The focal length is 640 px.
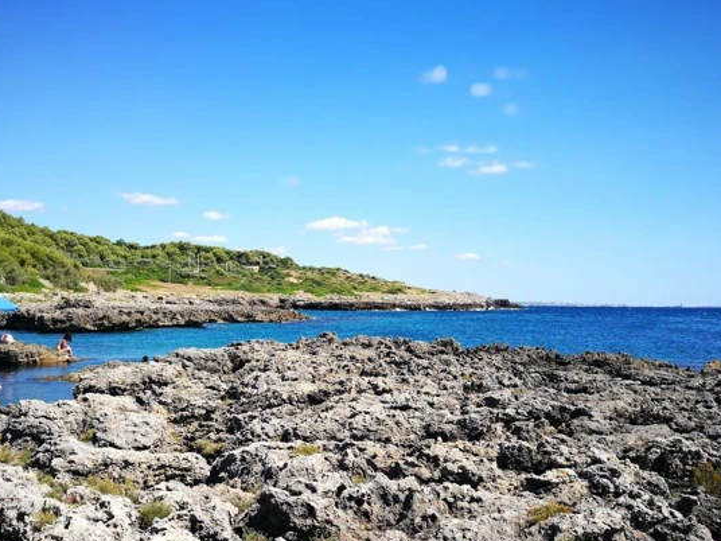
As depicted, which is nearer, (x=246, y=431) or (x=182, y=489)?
(x=182, y=489)

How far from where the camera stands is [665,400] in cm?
2284

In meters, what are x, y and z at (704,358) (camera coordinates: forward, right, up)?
(54.55, 27.87, -7.33)

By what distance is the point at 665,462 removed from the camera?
46.4 feet

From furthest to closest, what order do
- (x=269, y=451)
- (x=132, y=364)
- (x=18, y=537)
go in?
(x=132, y=364) > (x=269, y=451) > (x=18, y=537)

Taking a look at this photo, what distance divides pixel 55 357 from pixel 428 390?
24897 millimetres

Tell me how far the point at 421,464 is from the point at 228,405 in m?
9.46

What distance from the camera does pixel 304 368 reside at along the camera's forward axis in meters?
26.1

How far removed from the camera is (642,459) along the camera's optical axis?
14450 mm

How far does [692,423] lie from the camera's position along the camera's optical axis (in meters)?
18.5

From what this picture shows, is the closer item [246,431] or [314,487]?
[314,487]

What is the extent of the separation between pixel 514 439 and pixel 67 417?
11313 mm

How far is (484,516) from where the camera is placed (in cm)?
1075

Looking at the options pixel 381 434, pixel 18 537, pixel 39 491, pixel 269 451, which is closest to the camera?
pixel 18 537

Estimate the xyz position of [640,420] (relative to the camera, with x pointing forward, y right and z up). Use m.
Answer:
(19.54, 8.24, -4.48)

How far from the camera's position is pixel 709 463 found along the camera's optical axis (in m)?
13.8

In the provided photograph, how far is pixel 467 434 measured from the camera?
16.3 meters

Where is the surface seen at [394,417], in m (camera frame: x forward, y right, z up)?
(17.12, 0.89, -3.98)

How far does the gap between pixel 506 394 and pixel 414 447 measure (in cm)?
622

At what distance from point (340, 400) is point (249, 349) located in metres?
13.7

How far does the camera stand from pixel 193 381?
78.2 ft

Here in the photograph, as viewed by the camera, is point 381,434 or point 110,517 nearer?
point 110,517

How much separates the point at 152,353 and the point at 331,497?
36537 millimetres
